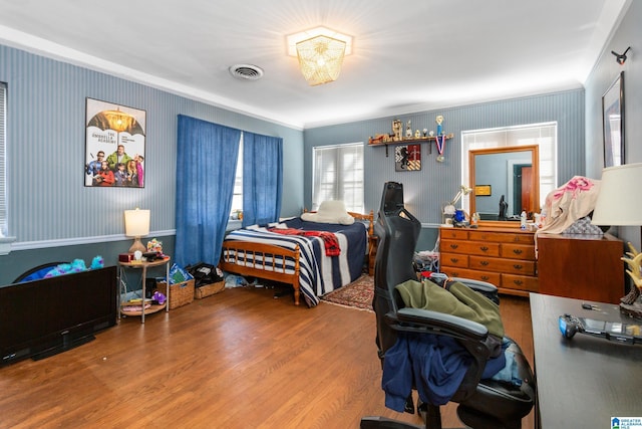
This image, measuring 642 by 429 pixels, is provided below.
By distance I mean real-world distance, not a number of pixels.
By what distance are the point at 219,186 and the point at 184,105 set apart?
1074 mm

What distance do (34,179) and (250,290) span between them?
2.44 metres

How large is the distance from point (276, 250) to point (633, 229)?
9.99 feet

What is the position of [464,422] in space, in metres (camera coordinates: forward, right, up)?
(1.24, 0.55, -0.80)

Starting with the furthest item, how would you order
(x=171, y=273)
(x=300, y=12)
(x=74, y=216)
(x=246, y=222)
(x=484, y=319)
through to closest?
(x=246, y=222), (x=171, y=273), (x=74, y=216), (x=300, y=12), (x=484, y=319)

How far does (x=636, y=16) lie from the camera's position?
1.98 meters

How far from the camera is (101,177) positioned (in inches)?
128

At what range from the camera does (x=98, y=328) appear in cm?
287

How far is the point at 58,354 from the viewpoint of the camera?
248cm

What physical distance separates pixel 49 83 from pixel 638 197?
4054mm

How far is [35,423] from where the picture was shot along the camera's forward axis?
172 centimetres

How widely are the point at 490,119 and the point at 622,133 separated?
2191mm

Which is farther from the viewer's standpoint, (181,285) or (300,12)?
(181,285)

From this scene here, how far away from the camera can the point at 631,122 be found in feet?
6.77

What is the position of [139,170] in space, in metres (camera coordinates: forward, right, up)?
(3.55, -1.99, 0.49)

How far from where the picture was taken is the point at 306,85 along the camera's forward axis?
390 centimetres

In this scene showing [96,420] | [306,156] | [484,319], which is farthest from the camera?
[306,156]

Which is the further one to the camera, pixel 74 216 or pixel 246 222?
pixel 246 222

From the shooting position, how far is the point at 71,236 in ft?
9.98

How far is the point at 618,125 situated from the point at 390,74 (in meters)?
2.06

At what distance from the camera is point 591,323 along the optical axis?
1.23 m

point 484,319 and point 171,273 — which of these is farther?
point 171,273

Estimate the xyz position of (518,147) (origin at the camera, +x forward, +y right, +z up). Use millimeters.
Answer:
(4078, 2488, 848)
